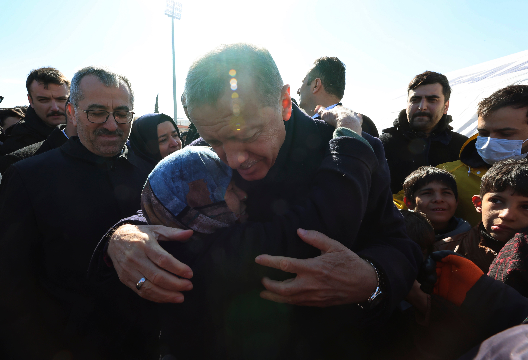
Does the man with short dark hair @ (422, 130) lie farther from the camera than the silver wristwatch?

Yes

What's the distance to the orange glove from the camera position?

Approximately 62.3 cm

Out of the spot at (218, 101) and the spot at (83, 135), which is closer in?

The spot at (218, 101)

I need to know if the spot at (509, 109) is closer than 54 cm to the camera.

No

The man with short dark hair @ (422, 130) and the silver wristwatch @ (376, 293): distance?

Approximately 121.0 cm

